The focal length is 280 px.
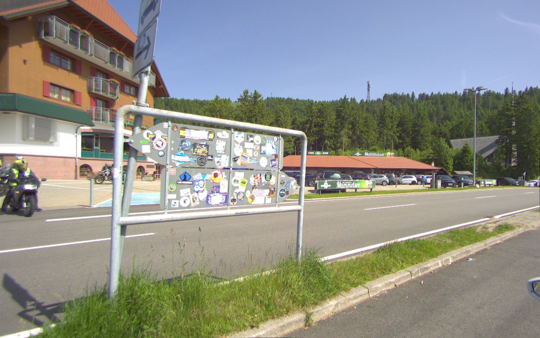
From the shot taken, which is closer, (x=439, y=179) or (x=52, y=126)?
(x=52, y=126)

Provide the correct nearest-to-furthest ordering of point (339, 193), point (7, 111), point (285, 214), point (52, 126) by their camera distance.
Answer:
point (285, 214) < point (339, 193) < point (7, 111) < point (52, 126)

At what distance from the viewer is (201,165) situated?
2409mm

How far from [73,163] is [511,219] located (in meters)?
30.7

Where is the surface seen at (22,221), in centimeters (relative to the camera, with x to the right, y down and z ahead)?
(-676, 130, 752)

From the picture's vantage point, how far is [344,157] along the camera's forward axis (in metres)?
68.4

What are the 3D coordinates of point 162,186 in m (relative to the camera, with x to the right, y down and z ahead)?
(-0.88, 0.12, 2.23)

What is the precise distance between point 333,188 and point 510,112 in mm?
82550

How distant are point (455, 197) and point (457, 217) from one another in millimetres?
8638

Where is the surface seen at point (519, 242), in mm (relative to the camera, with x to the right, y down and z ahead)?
(5423, 1489, 6058)

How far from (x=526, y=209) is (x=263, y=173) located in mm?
12981

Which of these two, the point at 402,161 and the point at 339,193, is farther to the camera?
the point at 402,161

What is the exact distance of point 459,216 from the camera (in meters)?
9.20

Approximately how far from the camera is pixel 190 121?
232cm

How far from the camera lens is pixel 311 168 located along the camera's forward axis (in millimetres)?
68140

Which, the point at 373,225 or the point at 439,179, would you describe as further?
the point at 439,179

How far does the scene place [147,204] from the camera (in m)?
10.9

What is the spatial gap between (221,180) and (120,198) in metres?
0.82

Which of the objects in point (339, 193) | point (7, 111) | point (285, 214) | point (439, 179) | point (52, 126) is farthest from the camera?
point (439, 179)

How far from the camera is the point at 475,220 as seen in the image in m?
8.41

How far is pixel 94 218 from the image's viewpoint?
7.98m

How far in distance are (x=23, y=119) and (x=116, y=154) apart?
86.2 feet

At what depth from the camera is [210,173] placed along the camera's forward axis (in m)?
2.47
